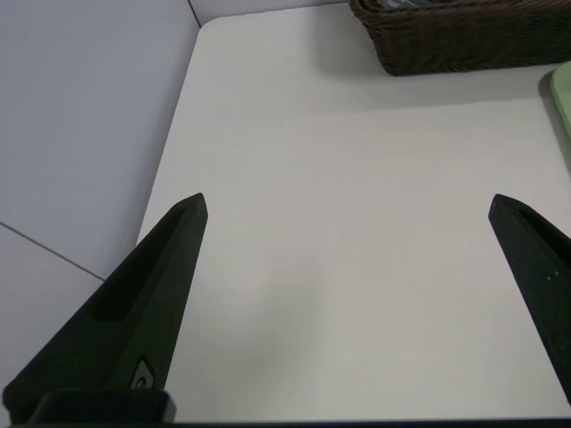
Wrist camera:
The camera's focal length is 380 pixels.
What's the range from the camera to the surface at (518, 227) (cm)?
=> 9.9 cm
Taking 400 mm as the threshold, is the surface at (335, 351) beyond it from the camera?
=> no
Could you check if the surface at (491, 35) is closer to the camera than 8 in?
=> no
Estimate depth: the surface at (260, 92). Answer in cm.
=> 47.2 cm
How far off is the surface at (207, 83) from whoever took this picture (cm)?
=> 50.4 cm
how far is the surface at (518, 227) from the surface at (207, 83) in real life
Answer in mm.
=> 469 mm
